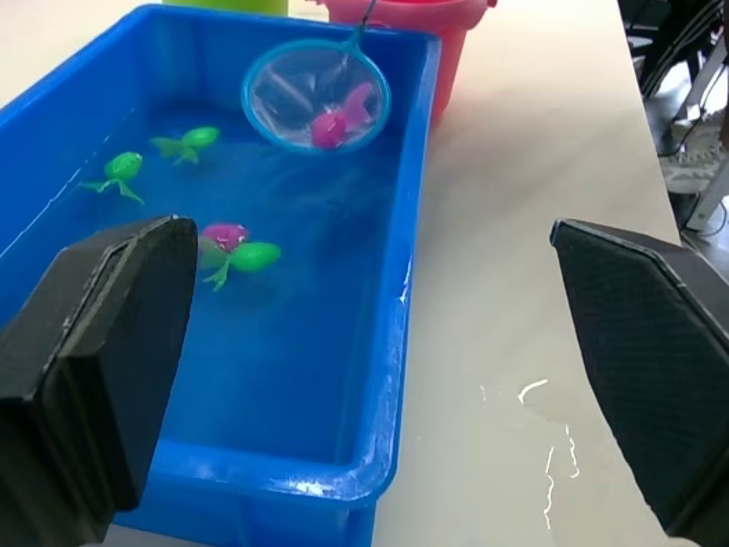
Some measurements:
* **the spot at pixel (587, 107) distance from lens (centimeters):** 43
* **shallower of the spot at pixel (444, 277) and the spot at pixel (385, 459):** spot at pixel (385, 459)
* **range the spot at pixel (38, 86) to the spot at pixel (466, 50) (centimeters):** 36
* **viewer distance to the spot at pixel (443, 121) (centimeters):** 39
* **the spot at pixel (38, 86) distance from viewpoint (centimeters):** 24
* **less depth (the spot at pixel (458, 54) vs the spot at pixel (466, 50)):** spot at pixel (458, 54)
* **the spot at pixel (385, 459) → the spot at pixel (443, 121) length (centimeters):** 32
